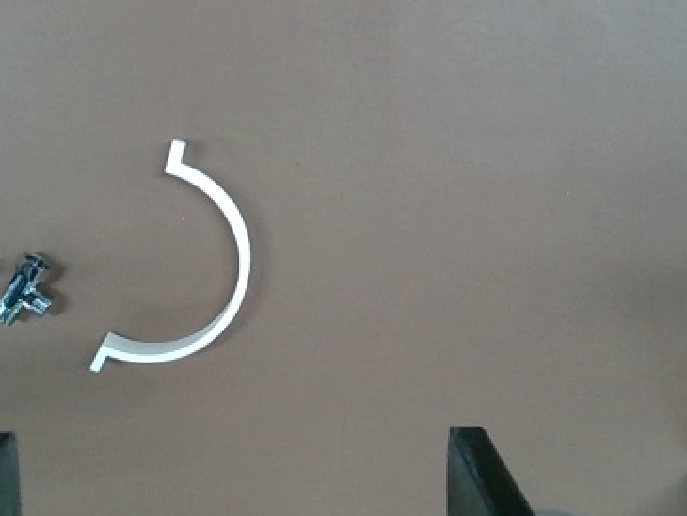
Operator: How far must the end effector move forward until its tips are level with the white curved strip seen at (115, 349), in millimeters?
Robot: I'd say 406mm.
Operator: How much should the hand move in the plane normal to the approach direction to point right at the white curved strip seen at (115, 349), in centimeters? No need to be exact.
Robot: Move 12cm left and 12cm down.
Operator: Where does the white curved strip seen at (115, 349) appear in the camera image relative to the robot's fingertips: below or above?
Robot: The white curved strip seen at (115, 349) appears above the robot's fingertips in the camera image.
